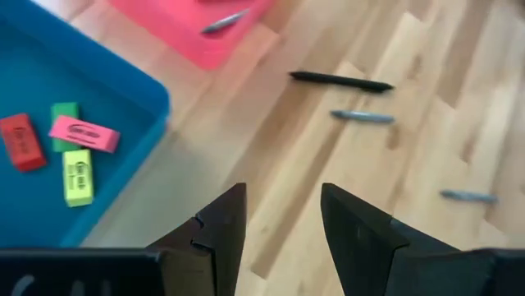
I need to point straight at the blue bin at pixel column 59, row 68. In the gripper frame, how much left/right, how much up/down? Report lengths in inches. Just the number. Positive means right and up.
-8.3, 1.7
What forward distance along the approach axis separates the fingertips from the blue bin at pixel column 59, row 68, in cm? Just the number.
17.3
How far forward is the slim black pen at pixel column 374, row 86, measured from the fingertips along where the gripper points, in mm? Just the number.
257
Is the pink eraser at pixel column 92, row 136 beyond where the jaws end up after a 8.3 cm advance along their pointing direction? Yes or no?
yes
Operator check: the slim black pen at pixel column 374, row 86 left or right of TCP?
right
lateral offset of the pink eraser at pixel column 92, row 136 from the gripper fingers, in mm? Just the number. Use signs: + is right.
-168
